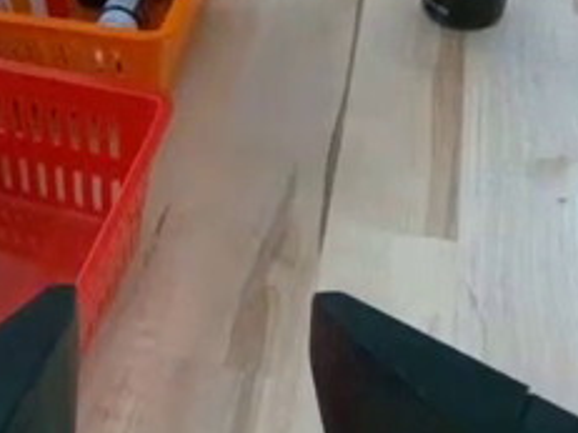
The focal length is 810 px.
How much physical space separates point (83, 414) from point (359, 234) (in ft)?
0.37

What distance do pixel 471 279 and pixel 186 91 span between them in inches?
5.23

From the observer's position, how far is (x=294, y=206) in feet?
0.98

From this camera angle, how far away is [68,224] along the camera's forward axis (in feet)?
0.93

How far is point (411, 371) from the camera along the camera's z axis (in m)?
0.09

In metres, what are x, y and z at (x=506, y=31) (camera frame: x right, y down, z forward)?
(0.090, -0.079, 0.366)

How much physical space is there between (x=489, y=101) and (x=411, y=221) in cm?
7.1

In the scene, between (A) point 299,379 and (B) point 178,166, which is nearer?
(A) point 299,379

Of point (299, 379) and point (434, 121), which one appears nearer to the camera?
point (299, 379)

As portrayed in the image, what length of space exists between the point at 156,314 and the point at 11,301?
0.161ft

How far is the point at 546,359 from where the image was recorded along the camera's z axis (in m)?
0.27

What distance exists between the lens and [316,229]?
293 millimetres

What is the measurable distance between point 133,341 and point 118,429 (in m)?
0.03

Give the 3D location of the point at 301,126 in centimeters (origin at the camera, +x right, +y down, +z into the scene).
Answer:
(0.4, -3.5, 32.4)

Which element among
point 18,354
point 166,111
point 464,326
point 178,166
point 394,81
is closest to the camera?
point 18,354

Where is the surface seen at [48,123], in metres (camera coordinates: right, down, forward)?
(-0.080, -0.031, 0.260)

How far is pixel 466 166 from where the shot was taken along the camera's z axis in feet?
1.04

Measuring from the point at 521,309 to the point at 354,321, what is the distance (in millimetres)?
192

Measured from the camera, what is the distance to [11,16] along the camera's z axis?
0.27 metres

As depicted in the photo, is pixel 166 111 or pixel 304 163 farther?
pixel 304 163

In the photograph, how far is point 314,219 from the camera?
0.30 meters

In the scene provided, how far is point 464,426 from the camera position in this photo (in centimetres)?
7.4

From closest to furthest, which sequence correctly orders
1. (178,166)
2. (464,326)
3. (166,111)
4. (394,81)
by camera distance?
(166,111) → (464,326) → (178,166) → (394,81)
